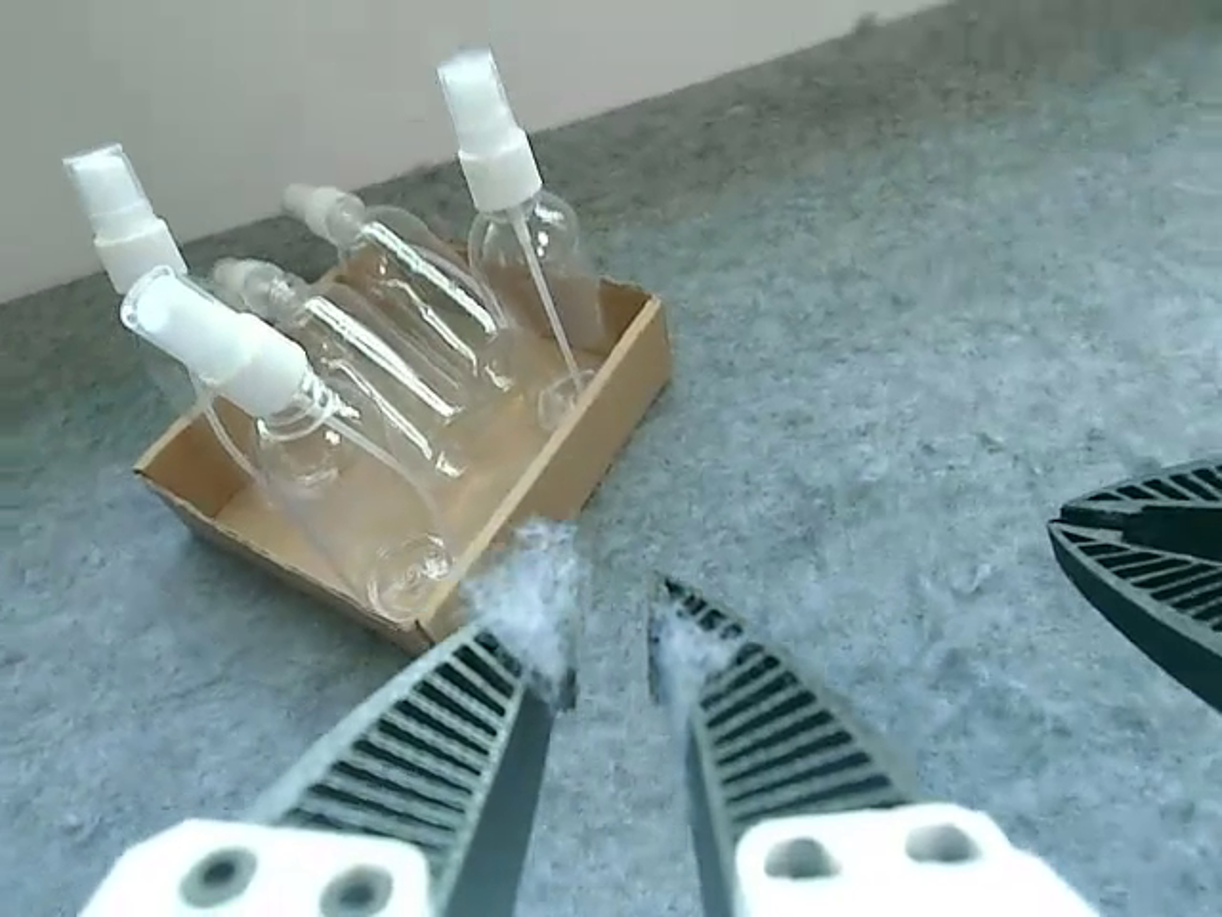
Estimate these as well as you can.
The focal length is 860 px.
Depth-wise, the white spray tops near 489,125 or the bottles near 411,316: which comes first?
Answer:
white spray tops
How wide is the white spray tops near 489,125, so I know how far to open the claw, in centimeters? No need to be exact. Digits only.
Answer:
2
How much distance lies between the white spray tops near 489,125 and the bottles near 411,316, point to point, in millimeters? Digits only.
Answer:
110
